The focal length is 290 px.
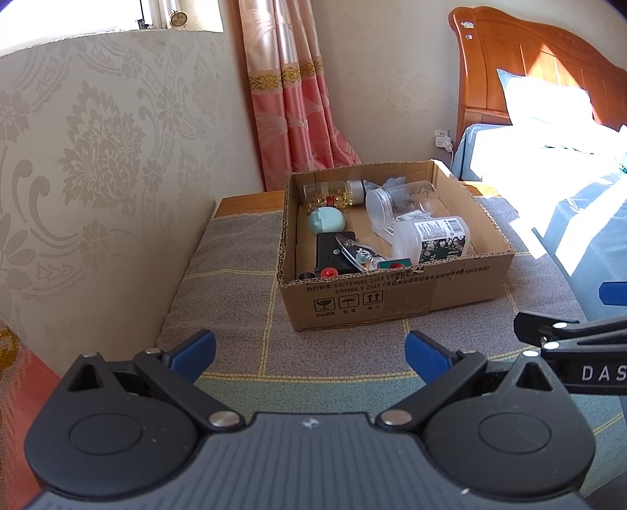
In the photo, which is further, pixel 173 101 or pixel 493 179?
pixel 493 179

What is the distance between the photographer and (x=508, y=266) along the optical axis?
10.39 inches

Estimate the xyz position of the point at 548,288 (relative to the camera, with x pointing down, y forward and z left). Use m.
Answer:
(0.034, 0.299, -0.327)

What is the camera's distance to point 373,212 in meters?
0.375

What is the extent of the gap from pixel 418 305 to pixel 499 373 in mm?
226

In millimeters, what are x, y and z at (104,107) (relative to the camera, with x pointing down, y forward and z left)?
(-168, 223, 222)

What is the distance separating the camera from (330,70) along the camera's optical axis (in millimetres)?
1164

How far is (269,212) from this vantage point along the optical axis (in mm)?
492

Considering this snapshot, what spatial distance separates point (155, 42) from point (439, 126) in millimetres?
1449

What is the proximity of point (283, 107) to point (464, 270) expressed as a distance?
0.760m

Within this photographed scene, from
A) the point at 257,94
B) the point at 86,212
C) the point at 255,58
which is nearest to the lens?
the point at 86,212

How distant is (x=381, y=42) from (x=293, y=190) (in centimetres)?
116.9

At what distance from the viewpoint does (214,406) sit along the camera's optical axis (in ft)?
0.213

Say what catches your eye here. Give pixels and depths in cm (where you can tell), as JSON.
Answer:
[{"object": "cloth", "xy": [243, 298], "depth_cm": 35.4}, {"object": "pink curtain", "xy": [290, 98], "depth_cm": 78.6}, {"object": "white labelled bottle", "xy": [429, 239], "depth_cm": 28.8}, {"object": "wallpapered wall", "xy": [98, 157], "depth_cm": 22.9}, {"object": "clear jar", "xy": [400, 202]}, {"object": "mint case", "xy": [326, 222], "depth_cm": 39.6}]

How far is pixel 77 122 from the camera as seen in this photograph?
0.188 meters

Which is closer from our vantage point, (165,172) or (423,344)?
(423,344)

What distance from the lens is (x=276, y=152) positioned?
0.898 m

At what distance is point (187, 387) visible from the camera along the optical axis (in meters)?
0.072
